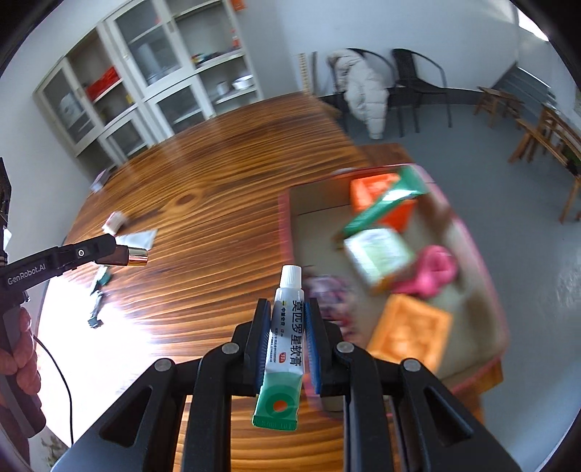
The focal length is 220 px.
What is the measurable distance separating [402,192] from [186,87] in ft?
5.524

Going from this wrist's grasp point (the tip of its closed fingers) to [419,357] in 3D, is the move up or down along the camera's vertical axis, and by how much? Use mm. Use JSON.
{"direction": "down", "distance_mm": 44}

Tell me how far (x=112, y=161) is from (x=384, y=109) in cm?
229.8

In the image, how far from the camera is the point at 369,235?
0.208 metres

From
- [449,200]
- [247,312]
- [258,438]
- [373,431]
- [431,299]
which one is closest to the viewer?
[373,431]

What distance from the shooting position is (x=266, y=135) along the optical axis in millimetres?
466

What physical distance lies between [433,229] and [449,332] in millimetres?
130

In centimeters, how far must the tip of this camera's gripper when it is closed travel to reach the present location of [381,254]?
11.3

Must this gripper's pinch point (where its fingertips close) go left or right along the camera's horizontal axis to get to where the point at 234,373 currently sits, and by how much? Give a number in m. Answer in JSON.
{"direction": "left", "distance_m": 0.019}

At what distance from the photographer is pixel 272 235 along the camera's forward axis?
0.297 m

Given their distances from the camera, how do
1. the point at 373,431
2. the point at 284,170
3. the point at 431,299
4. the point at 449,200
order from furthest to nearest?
the point at 449,200
the point at 284,170
the point at 431,299
the point at 373,431

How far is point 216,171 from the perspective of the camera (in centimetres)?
42.6

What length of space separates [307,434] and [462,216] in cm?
143.1

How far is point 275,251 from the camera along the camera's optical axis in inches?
11.09

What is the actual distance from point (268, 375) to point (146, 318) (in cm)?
26.6

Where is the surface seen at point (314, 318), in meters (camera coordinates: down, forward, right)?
(0.031, 0.095, 0.013)

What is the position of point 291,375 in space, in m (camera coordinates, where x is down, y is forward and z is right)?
(0.057, 0.089, 0.003)

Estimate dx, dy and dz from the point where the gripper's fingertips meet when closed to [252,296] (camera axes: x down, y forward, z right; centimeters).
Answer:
(1.9, 12.5, -4.0)

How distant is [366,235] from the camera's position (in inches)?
8.19

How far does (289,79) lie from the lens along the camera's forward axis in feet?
5.121

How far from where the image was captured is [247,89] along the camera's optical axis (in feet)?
4.401

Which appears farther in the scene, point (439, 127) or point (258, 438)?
point (439, 127)

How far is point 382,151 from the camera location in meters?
0.815

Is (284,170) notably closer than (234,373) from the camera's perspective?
No

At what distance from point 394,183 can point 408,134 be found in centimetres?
194.0

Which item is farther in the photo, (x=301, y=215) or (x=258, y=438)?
(x=301, y=215)

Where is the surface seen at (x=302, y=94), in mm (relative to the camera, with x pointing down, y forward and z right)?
(-502, 604, 57)
